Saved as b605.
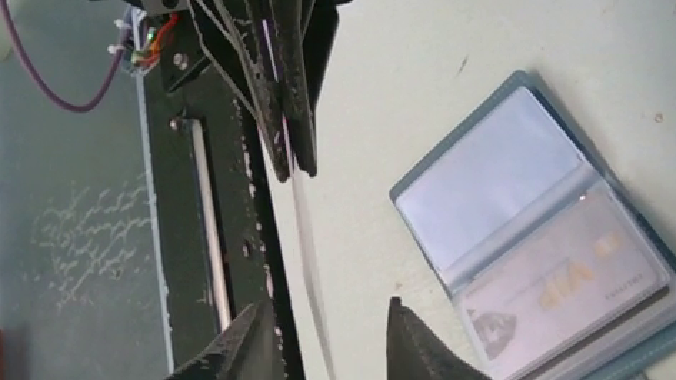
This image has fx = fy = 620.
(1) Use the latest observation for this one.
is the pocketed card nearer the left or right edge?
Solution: Right
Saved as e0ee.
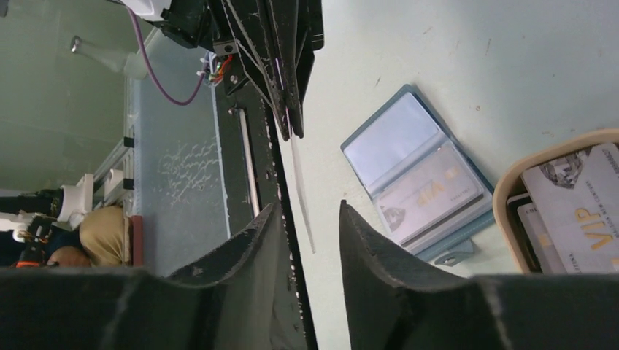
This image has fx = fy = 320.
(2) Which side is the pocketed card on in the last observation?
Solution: Right
